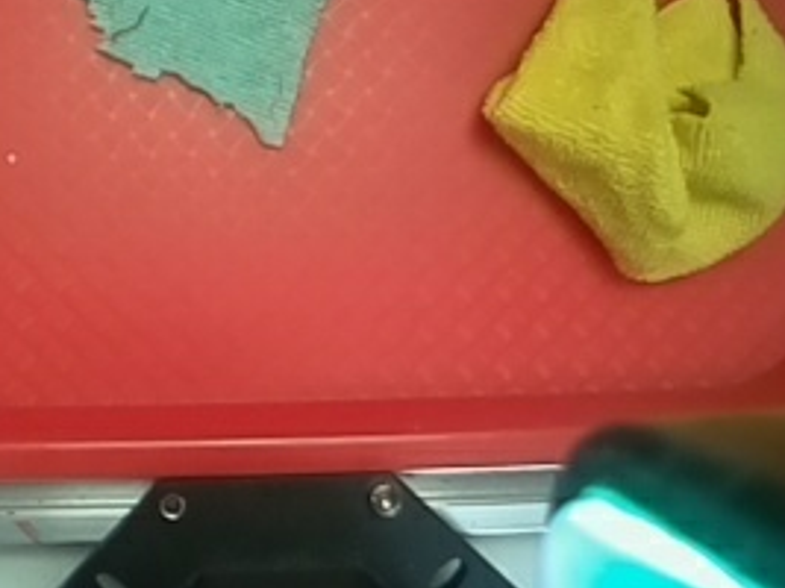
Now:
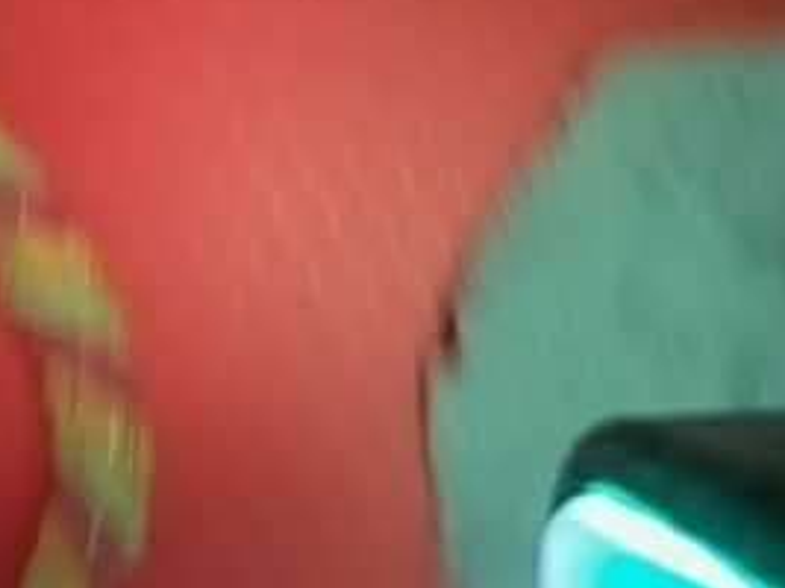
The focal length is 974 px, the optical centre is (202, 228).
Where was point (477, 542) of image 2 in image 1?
[122, 28]
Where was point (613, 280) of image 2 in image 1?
out of view
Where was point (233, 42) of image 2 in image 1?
out of view
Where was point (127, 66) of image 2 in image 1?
out of view
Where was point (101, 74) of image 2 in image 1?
out of view
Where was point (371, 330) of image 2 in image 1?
out of view
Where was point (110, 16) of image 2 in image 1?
out of view
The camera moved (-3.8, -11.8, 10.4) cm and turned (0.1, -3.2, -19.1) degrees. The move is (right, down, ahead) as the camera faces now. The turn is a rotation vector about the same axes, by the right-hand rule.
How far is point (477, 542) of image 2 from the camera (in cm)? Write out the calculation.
Same point in image 1: (122, 28)
Lens distortion: small
Corrected for the turn = (122, 28) rotated by (-0.1, 3.2, 19.1) degrees = (245, 24)
Parallax in y = 24 − 542 = -518 px
Pixels from centre = 24 − 228 = -204 px
Depth = (focal length × move down − pixels from centre × move ahead) / parallax = (974 × (-11.8) − (-204) × 10.4) / (-518) = (-11493.2 − (-2121.6)) / (-518) = -9371.6 / (-518) = 18.1 cm
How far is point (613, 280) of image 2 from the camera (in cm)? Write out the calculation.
Same point in image 1: out of view, so can't triangulate
Depth by eye ≈ 18.1 cm
